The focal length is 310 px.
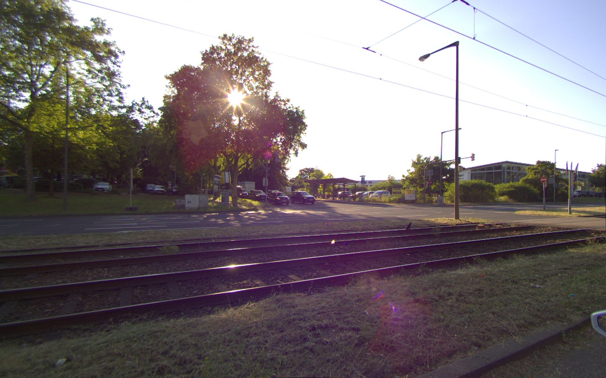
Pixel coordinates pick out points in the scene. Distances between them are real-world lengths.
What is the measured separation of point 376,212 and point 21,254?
1973 centimetres

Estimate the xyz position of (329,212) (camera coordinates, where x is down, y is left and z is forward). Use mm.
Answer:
(1499, -1764, 22939)

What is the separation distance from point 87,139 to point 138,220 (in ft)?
55.8

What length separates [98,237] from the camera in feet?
29.1

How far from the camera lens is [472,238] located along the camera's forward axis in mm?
9975

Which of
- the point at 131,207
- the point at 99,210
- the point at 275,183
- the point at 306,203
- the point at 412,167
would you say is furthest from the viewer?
the point at 275,183

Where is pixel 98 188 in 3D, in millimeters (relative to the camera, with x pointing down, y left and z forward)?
(-383, 29082, 43790)

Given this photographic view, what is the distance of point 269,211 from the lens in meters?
24.2

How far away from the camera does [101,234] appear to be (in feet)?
31.4

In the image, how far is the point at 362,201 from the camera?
41541 mm

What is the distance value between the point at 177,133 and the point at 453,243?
4123 cm

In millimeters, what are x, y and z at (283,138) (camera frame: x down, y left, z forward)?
(-6682, 2799, 40627)

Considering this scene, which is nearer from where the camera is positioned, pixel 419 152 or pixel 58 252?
pixel 58 252

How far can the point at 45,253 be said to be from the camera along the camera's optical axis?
23.8ft

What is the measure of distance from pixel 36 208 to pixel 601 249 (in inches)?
1170

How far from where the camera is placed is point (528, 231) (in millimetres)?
11628

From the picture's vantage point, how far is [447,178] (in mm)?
45938

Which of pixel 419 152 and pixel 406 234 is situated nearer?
pixel 406 234

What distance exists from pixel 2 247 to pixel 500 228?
17226 millimetres

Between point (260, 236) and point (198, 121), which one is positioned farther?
point (198, 121)

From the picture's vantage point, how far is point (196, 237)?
31.5 feet

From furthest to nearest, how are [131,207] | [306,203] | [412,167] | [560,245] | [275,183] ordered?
1. [275,183]
2. [412,167]
3. [306,203]
4. [131,207]
5. [560,245]

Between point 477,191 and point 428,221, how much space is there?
43087mm
